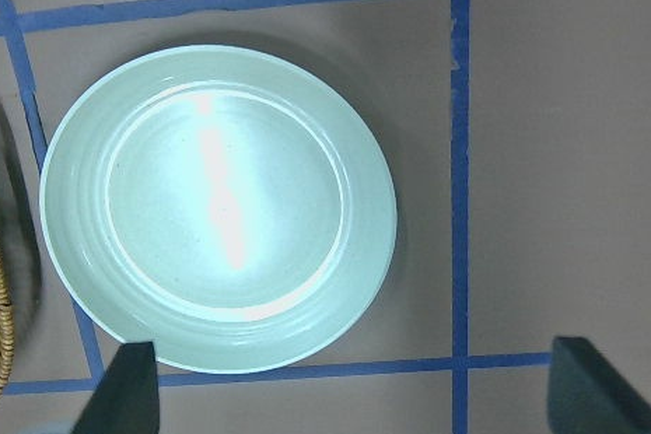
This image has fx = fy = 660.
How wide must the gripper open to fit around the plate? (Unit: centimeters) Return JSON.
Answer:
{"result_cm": 19.5}
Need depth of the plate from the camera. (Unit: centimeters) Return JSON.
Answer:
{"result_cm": 37.8}
